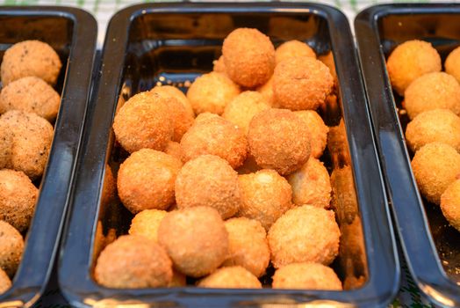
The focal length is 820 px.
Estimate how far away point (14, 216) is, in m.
0.495
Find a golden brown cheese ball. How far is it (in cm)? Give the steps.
Position in the image: (133, 264)
Edge pixels: (96, 264), (171, 264)
Size in the image = 171 - 96 = 75 px
Real size: about 3.9 cm
Distance from the camera = focal length * real size / size in the image = 820 * 3.9 / 75 = 42.6 cm
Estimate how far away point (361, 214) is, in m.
0.458
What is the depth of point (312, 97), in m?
0.541
